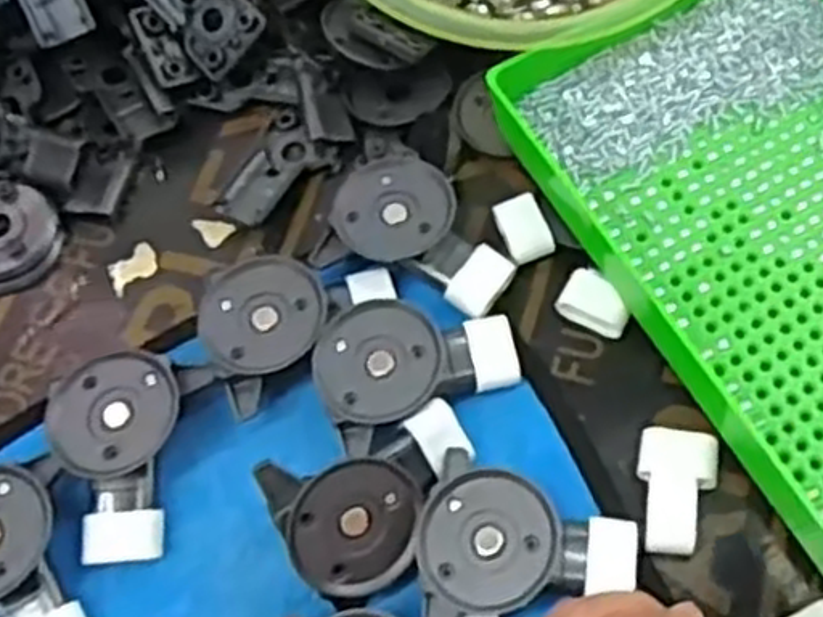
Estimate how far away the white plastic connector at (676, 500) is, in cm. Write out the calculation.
Edges: (684, 429), (669, 556)
Real span ≈ 4.2 cm
Span in the image = sqrt((684 - 669)^2 + (556 - 429)^2) = 128 px
Focal length ≈ 1060 px
Distance = focal length * real span / span in the image = 1060 * 4.2 / 128 = 34.8 cm
